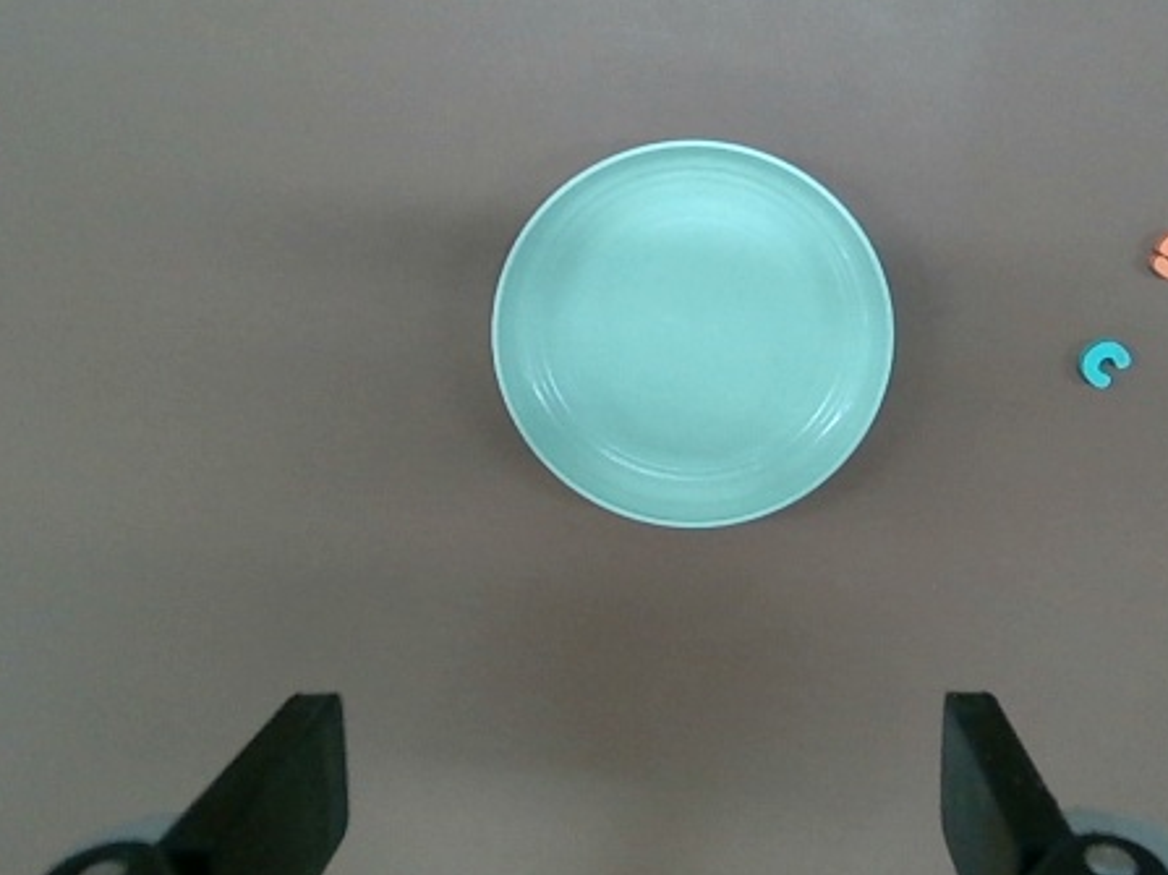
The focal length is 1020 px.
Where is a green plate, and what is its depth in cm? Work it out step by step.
Location: (693, 319)
Endpoints: (492, 334), (892, 334)
Size in pixels = 892 - 492 = 400 px
True size ≈ 19.6 cm
Depth = focal length · true size / size in pixels = 1020 · 19.6 / 400 = 50.0 cm
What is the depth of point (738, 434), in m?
0.529
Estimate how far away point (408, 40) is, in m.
0.487
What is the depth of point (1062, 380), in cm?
53.1
